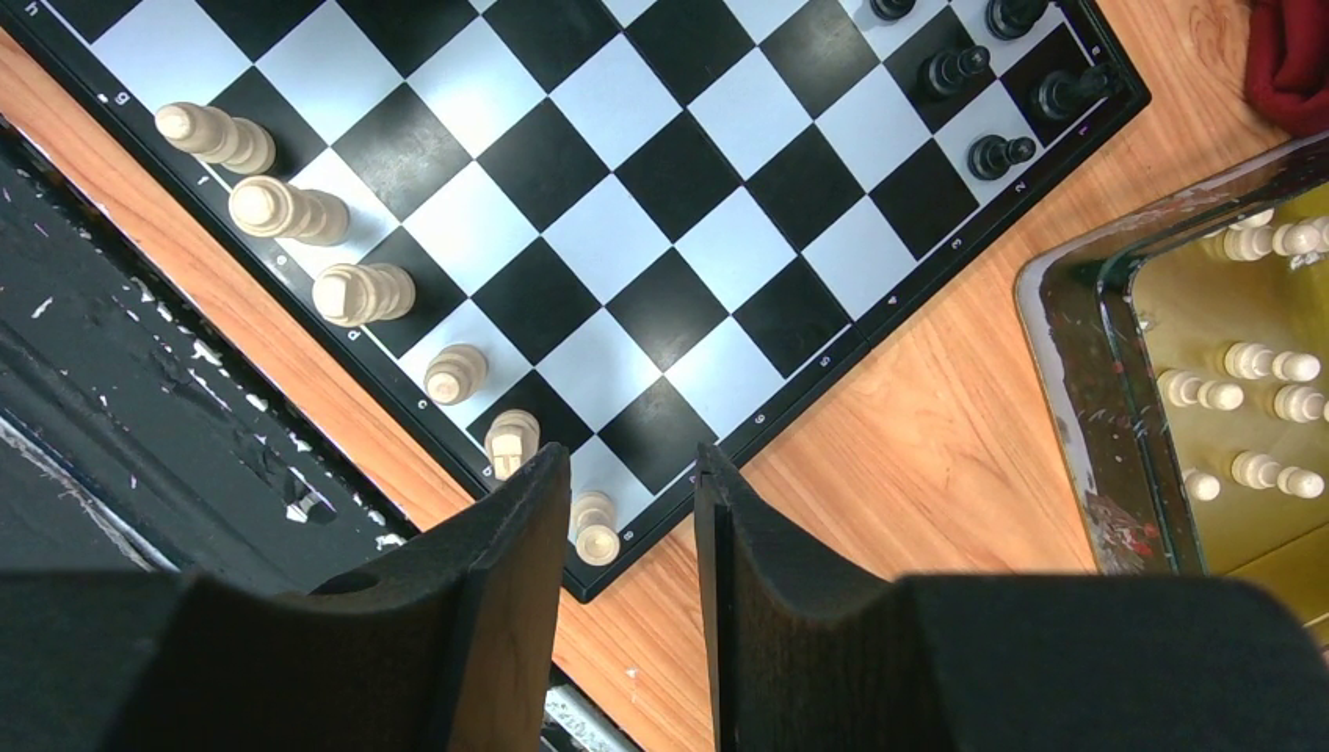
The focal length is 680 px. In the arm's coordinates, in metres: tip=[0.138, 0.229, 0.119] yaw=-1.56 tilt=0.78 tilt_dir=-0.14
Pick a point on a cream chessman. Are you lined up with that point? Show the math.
Cream chessman: at (596, 527)
Where the gripper would land if lowered straight down: (604, 402)
Offset right in the image: about -0.004 m
Offset up in the image: about -0.034 m
Image right, in the arm's axes = (cos(yaw), sin(yaw)) = (cos(-1.56), sin(-1.56)) = (0.011, -1.000)
Image up, in the arm's axes = (-sin(yaw), cos(yaw)) = (1.000, 0.011)
Move = offset right * image right + offset up * image up = -0.004 * (0.011, -1.000) + (-0.034) * (1.000, 0.011) = (-0.034, 0.004) m
Target = tip + move = (0.138, 0.229) + (-0.034, 0.004) = (0.104, 0.233) m
Length of the move = sqrt((-0.034)^2 + 0.004^2) = 0.034 m
Lined up (within 0.02 m)? 0.034 >= 0.02, so no
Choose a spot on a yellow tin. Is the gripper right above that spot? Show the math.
Yellow tin: at (1096, 392)
Where the gripper would land if lowered straight down: (604, 402)
Offset right in the image: about 0.180 m
Offset up in the image: about 0.003 m
Image right, in the arm's axes = (cos(yaw), sin(yaw)) = (cos(-1.56), sin(-1.56)) = (0.011, -1.000)
Image up, in the arm's axes = (-sin(yaw), cos(yaw)) = (1.000, 0.011)
Move = offset right * image right + offset up * image up = 0.180 * (0.011, -1.000) + 0.003 * (1.000, 0.011) = (0.005, -0.180) m
Target = tip + move = (0.138, 0.229) + (0.005, -0.180) = (0.143, 0.049) m
Length of the move = sqrt(0.005^2 + (-0.180)^2) = 0.180 m
Lined up (within 0.02 m)? 0.180 >= 0.02, so no
